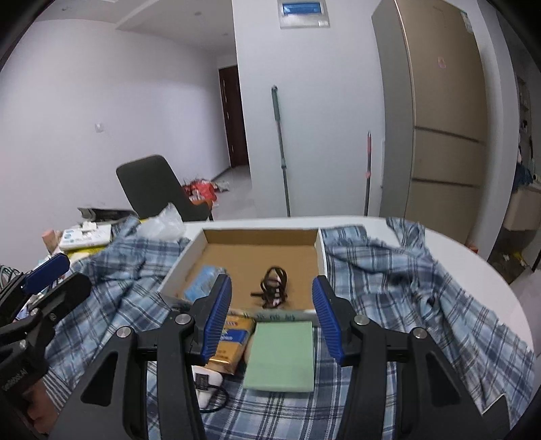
what is the distance from camera to pixel (385, 128) minus the distance to pixel (293, 390)
Report lengths in centimetres. Reply in plain English.
Answer:
The depth offset of pixel (385, 128) relative to pixel (293, 390) is 95.4 cm.
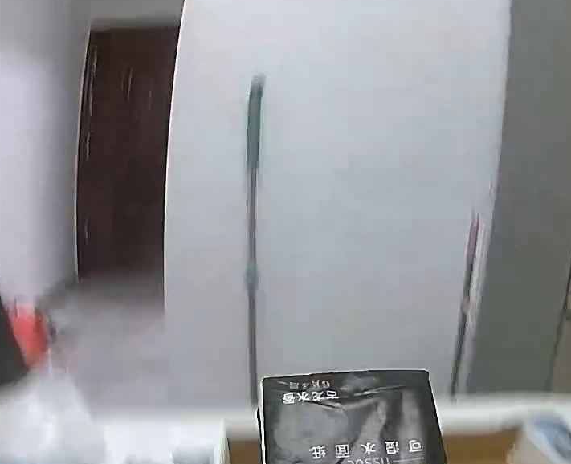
what is the distance from camera to pixel (448, 136) minus the distance to pixel (569, 372)
Report lengths in centimetres. Reply in plain English.
Answer:
The depth offset of pixel (448, 136) relative to pixel (569, 372) is 39.6 cm.
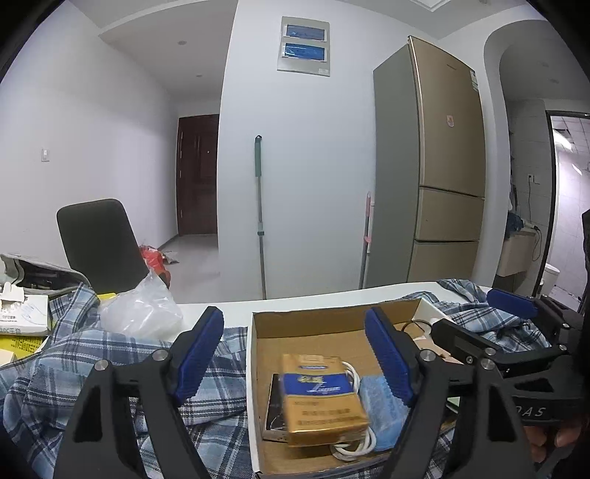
what is the distance from camera to pixel (287, 217) minus the distance to pixel (127, 245)
Report lengths in centimetres. Reply in plain English.
Answer:
The depth offset of pixel (287, 217) relative to pixel (127, 245) is 64.9 cm.
